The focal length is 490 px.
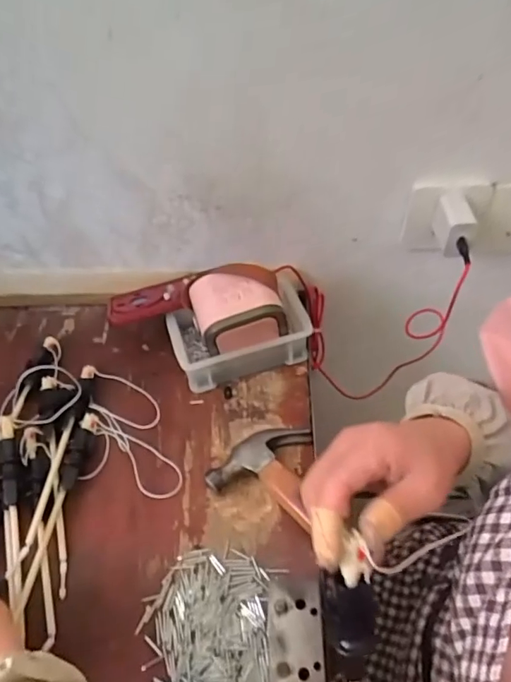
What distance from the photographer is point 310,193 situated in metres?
0.55

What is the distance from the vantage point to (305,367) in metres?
0.56

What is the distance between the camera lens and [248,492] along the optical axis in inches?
19.02

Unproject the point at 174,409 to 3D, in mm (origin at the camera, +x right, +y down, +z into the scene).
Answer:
(-89, 75, 538)

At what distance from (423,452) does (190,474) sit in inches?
10.29

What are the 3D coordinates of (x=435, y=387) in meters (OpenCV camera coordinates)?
(0.135, 0.035, 0.370)

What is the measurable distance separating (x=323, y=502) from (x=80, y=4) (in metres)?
0.41

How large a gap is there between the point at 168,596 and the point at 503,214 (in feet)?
1.70

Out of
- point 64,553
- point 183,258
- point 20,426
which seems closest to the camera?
point 64,553

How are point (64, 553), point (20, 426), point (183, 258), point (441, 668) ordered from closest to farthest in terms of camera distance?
point (441, 668)
point (64, 553)
point (20, 426)
point (183, 258)

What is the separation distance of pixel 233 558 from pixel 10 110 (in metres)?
0.47

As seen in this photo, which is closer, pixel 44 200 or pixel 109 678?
pixel 109 678

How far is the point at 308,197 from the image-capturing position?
548 mm

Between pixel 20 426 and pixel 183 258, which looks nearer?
pixel 20 426

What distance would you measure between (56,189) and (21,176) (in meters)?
0.04

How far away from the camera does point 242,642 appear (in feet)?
1.29

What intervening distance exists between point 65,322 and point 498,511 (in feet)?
1.74

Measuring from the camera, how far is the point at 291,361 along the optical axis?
1.841 feet

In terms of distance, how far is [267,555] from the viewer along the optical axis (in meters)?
0.44

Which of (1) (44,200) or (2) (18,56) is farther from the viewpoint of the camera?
(1) (44,200)

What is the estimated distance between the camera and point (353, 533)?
0.851ft

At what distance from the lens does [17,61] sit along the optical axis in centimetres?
43.2

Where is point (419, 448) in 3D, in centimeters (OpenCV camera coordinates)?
(10.2, 6.7, 30.4)
